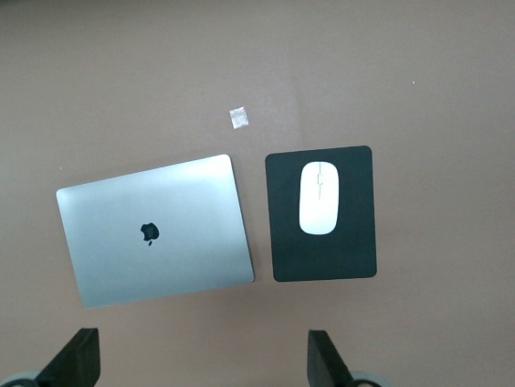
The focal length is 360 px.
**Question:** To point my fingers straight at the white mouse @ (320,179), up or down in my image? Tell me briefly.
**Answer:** Up, as the camera sees it.

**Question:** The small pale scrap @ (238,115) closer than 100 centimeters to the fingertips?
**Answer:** Yes

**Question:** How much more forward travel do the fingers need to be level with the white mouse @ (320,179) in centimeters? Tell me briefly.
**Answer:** Close to 39.5 centimeters.

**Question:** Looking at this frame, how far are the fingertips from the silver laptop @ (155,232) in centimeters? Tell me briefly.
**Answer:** About 42.8 centimeters from the silver laptop @ (155,232).

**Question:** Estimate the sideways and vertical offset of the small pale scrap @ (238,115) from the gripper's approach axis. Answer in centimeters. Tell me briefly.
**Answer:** Shift 2.9 centimeters to the right and 16.6 centimeters up.

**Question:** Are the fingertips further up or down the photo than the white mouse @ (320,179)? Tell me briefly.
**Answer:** In the photo, the fingertips appear further down.

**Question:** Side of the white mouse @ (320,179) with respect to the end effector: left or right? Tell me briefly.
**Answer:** That's right.

